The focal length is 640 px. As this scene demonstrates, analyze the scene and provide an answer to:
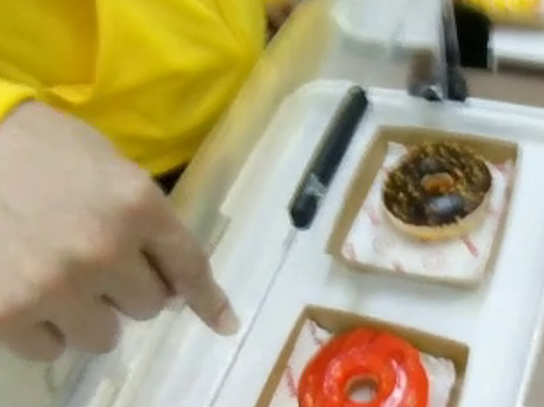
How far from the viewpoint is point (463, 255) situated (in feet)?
1.641

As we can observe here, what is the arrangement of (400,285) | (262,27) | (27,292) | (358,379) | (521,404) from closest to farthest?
(27,292), (521,404), (358,379), (400,285), (262,27)

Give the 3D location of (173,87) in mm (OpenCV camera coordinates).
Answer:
(-98, -113, 621)

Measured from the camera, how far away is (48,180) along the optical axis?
250 mm

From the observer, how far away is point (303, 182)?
324 mm

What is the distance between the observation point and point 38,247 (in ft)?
0.787

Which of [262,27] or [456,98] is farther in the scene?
[262,27]

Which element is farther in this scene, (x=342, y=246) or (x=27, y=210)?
(x=342, y=246)

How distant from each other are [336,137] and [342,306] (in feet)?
0.679

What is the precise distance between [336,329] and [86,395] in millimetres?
208

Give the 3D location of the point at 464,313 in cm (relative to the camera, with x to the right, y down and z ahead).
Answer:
(14.7, 8.4, 47.2)

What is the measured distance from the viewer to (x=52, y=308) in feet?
0.797

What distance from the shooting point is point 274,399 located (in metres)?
0.455

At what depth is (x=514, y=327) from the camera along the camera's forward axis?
1.478 feet

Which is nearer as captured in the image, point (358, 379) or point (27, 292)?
point (27, 292)

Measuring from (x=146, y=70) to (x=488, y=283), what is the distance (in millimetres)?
354

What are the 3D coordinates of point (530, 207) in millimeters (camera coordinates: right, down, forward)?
(217, 2, 512)

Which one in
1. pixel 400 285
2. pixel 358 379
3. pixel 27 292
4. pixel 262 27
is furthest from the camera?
pixel 262 27

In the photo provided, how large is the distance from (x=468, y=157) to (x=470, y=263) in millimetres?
94

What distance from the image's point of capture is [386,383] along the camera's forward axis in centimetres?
41.5

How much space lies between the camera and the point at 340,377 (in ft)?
1.401

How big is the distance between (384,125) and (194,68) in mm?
194

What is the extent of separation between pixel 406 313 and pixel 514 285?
8.8cm
